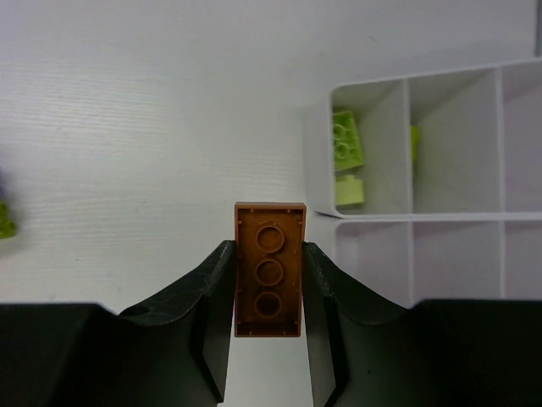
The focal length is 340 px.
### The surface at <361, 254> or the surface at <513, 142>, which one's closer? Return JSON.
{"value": "surface at <513, 142>"}

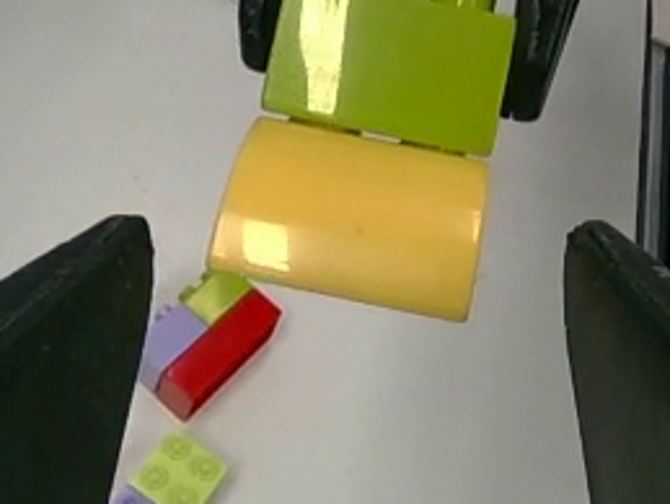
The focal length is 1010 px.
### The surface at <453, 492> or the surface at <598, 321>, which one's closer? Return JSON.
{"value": "surface at <598, 321>"}

